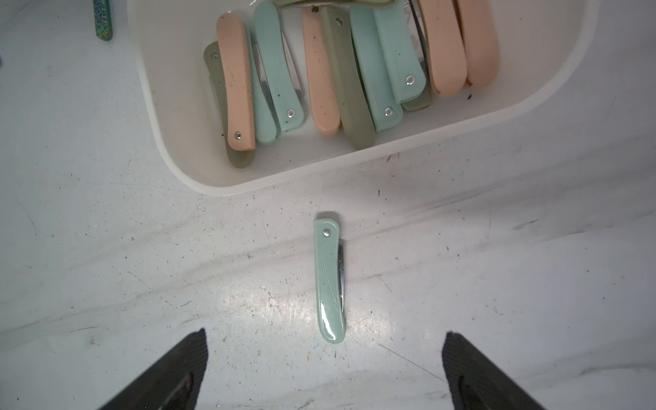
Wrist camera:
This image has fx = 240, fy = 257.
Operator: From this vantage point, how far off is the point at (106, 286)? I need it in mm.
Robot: I'd estimate 248 mm.
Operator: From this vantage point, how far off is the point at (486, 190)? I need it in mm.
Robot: I'd estimate 183 mm.
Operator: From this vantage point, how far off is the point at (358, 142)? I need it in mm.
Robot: I'd estimate 186 mm.
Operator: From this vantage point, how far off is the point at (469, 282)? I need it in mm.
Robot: I'd estimate 187 mm.
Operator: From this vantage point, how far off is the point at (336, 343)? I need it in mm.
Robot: I'd estimate 197 mm.
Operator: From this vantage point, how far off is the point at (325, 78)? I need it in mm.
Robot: I'd estimate 190 mm.
